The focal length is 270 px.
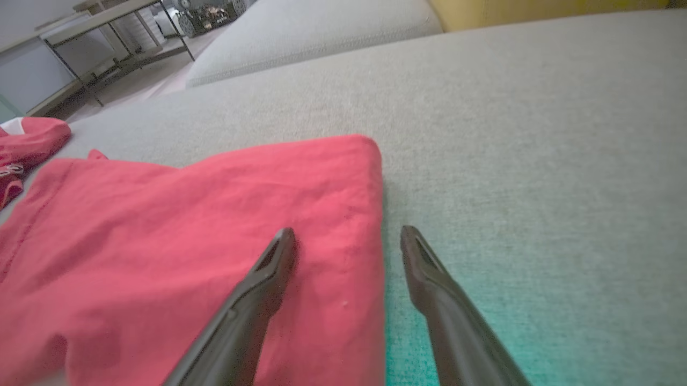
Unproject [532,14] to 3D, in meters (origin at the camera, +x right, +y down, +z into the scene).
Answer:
(0.285, -0.303, 0.382)

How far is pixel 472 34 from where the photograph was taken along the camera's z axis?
274 mm

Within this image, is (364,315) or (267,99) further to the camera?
(267,99)

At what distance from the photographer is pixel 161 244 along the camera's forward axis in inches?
4.35

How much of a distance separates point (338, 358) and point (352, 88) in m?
0.21

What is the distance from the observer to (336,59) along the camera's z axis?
29.8 centimetres

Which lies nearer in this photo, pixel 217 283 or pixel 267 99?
pixel 217 283

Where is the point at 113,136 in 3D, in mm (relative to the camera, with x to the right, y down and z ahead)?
(-261, -89, 293)

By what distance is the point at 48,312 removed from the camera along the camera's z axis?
96 mm

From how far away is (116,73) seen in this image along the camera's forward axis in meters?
2.20

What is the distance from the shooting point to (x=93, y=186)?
145 millimetres

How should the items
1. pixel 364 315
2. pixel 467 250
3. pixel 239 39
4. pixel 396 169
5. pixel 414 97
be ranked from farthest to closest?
pixel 239 39 > pixel 414 97 > pixel 396 169 > pixel 467 250 > pixel 364 315

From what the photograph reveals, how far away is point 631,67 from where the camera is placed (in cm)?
17.5

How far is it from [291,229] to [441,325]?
63mm

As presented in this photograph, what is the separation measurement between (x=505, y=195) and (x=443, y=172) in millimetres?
33

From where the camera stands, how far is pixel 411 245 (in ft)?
0.31

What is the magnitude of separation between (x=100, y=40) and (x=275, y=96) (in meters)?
2.96

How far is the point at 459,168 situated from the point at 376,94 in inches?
4.13

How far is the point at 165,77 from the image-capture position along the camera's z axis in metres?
1.84

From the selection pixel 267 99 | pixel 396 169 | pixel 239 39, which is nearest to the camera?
pixel 396 169

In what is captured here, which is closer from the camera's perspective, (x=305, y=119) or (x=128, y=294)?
(x=128, y=294)

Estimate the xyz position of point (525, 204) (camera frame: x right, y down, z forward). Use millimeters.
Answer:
(85, -5, 123)

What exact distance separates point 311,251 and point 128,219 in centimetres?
8.9
